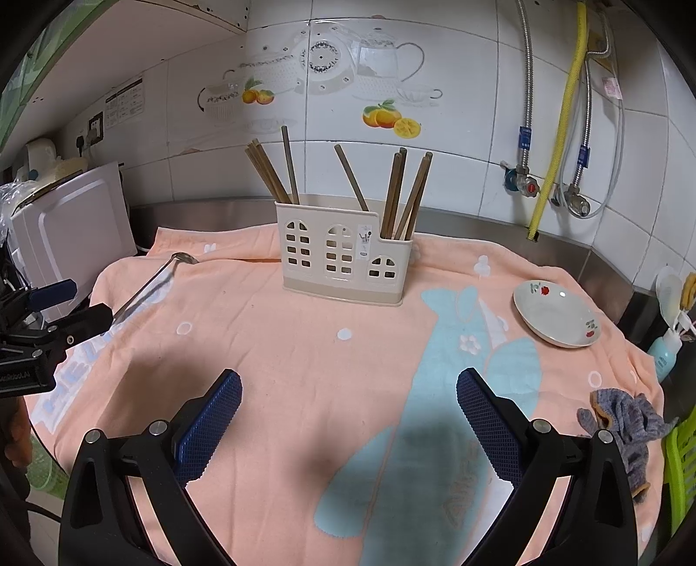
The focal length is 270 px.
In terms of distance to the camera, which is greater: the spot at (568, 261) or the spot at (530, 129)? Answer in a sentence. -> My answer is the spot at (568, 261).
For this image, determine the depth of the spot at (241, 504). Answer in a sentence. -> That's 0.165 m.
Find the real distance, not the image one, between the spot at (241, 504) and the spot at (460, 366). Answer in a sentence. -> The distance is about 0.287 m.
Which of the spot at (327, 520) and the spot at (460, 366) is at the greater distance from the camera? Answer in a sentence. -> The more distant is the spot at (460, 366).
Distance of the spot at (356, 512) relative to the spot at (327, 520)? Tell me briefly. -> Estimated: 0.025 m.
